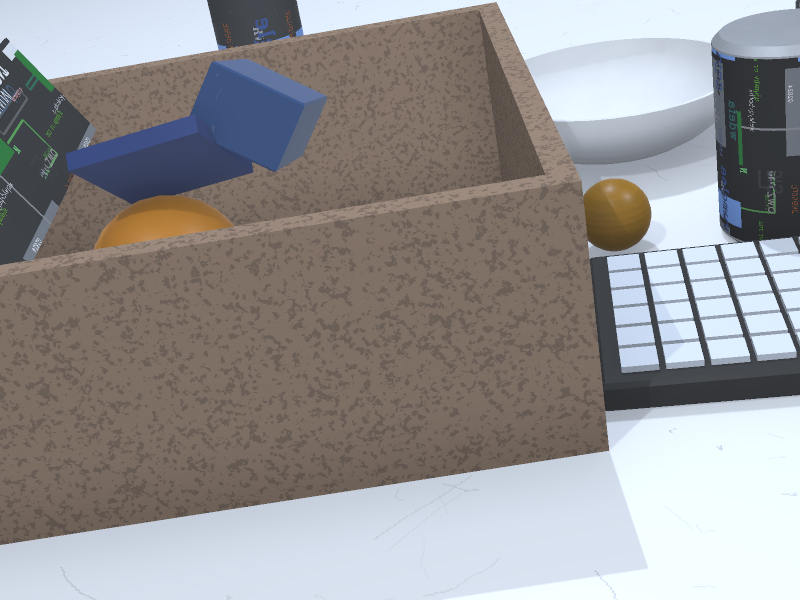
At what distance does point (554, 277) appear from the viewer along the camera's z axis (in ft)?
1.481

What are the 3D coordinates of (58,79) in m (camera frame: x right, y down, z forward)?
(-0.205, -0.132, 0.711)

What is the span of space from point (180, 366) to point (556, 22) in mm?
739

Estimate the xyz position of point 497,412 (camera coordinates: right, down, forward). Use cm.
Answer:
(3.9, 4.5, 47.7)

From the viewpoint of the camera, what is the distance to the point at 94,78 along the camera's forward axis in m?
0.704

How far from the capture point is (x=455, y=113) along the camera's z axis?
0.721m

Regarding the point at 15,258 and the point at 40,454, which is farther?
the point at 15,258

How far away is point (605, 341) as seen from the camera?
1.768ft

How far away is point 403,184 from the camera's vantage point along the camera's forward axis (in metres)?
0.740

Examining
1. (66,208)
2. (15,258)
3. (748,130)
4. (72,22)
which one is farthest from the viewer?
(72,22)

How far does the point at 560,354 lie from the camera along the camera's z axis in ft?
1.530

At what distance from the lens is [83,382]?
1.527 ft

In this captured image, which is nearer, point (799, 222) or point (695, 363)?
point (695, 363)

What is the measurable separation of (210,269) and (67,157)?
0.153 meters

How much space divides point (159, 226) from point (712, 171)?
347 millimetres

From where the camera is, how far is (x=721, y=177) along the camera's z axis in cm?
62.8

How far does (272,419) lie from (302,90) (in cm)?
19.9
